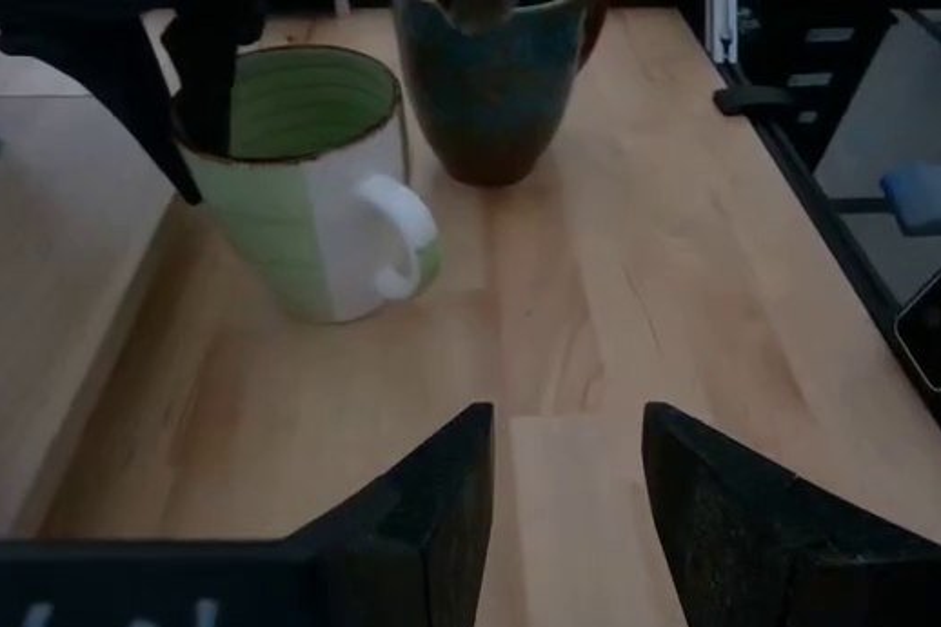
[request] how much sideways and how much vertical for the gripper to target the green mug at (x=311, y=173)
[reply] left: 8.6 cm, up: 3.7 cm
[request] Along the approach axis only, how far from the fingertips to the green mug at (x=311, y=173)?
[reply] about 12.0 cm
